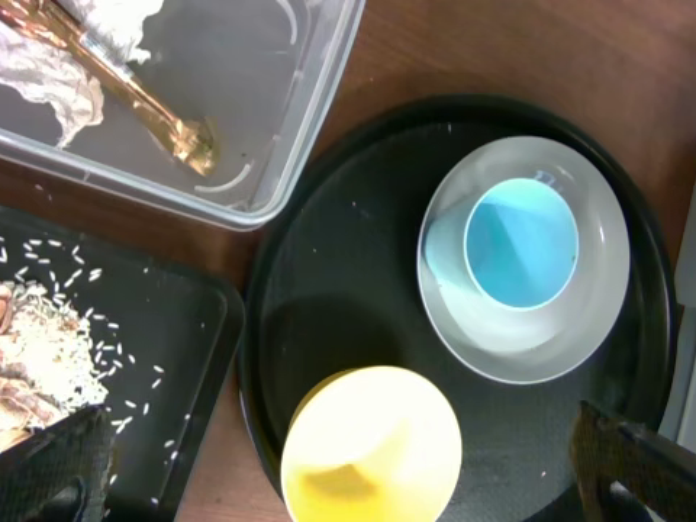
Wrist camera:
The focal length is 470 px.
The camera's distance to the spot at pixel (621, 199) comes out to 15.3 inches.
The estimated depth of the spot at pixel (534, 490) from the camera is 15.1 inches.
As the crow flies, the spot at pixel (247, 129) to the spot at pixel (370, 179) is 3.7 inches.
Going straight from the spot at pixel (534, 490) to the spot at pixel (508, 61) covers 13.8 inches.
